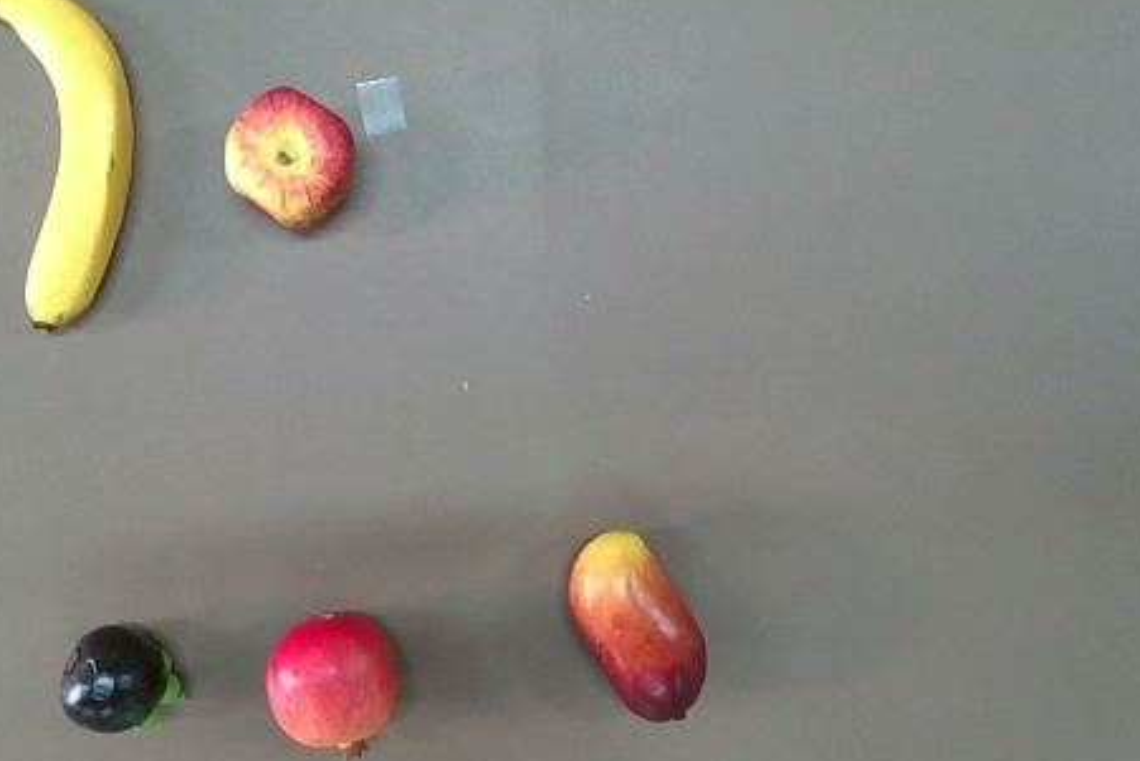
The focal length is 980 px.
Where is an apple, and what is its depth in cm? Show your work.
Pixel: (291, 150)
Edge pixels: (237, 117), (345, 196)
Span in the image = sqrt((345 - 237)**2 + (196 - 117)**2) = 134 px
Real span ~ 6.8 cm
Distance = focal length * real span / span in the image = 980 * 6.8 / 134 = 49.7 cm
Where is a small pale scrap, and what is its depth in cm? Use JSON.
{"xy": [380, 94], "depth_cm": 56.0}
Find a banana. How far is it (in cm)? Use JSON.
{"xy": [77, 51], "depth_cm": 52.3}
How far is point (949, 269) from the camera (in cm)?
58.5
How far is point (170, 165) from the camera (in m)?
0.564
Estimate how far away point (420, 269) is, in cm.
57.8
